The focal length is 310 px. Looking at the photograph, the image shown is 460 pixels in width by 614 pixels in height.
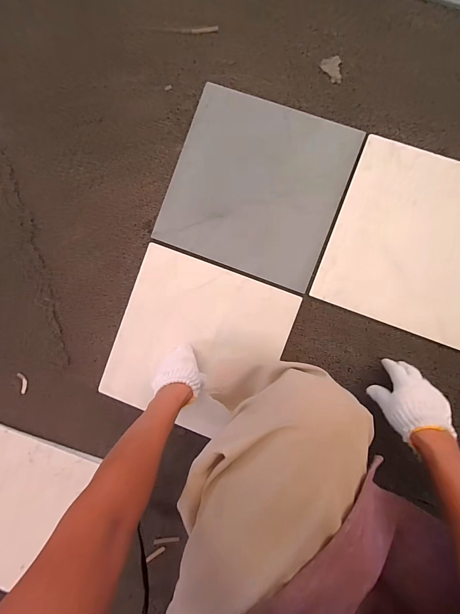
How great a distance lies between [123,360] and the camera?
607 millimetres

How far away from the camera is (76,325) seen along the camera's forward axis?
0.63 m

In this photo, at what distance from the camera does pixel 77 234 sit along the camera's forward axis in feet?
2.05

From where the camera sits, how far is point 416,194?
53.8 centimetres

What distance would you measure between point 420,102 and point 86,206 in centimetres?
64.0

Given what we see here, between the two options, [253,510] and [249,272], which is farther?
[249,272]

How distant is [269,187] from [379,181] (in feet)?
0.64

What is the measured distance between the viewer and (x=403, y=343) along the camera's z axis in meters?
0.54

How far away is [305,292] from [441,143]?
0.36 meters

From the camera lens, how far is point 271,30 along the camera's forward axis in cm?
57.4

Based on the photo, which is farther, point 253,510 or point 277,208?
point 277,208

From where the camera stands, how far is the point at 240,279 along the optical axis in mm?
569

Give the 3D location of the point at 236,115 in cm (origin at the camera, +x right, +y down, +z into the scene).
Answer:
(1.3, -34.3, 56.2)

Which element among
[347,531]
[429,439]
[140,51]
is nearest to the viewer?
[347,531]

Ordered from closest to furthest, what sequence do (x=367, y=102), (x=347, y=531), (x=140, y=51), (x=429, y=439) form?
(x=347, y=531)
(x=429, y=439)
(x=367, y=102)
(x=140, y=51)

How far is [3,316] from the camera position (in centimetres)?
63.0

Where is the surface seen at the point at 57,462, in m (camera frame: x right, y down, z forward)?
(-0.333, 0.302, 0.629)

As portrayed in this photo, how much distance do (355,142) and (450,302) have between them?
33.1 centimetres

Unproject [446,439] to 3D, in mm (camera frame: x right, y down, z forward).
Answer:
(270, 164, 373)

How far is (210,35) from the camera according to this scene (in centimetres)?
59.4

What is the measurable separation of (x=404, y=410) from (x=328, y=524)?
0.766 feet

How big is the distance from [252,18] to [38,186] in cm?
51.0

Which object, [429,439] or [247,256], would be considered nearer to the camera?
[429,439]
